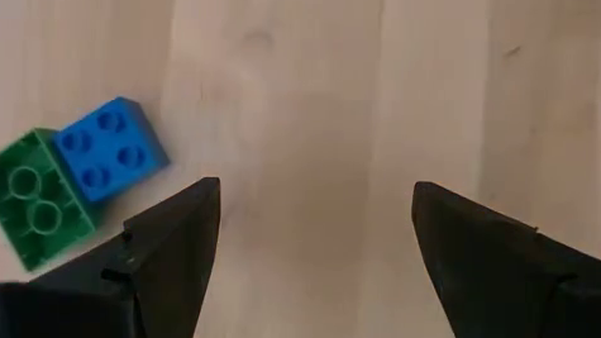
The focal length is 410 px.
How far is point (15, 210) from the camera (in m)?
0.16
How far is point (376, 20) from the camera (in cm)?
17.8
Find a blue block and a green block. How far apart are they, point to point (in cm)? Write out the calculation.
Blue block: pixel (111, 148), depth ≈ 15.9 cm
Green block: pixel (32, 198), depth ≈ 15.9 cm
Offset in the image plane ≈ 3.7 cm
Depth offset = 15.9 - 15.9 = 0.0 cm
Straight-line distance = sqrt(offset in the image plane^2 + depth offset^2) = sqrt(3.7^2 + 0.0^2) = 3.7 cm
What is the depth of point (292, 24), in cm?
17.9
